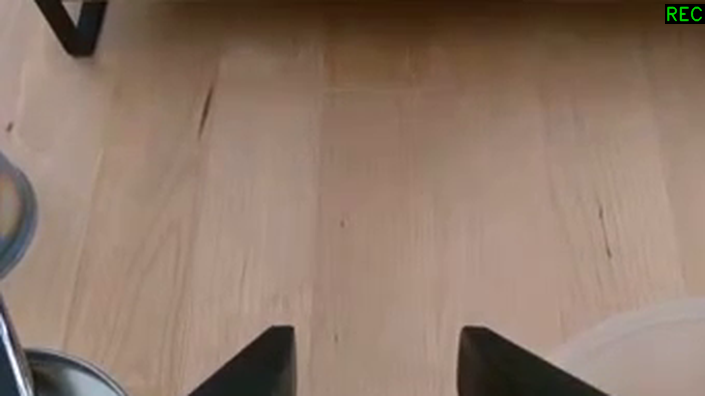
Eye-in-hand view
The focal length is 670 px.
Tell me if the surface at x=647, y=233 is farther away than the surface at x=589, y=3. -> No.
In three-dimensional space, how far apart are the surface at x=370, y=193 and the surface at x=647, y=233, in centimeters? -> 11.0
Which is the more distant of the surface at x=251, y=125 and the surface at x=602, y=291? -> surface at x=251, y=125
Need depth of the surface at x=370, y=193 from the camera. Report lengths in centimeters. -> 27.5
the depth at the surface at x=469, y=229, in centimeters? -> 26.7
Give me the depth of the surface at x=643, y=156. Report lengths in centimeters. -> 28.1
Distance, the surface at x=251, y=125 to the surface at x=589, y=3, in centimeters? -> 16.6
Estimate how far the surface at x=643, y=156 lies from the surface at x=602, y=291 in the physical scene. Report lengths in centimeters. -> 6.4
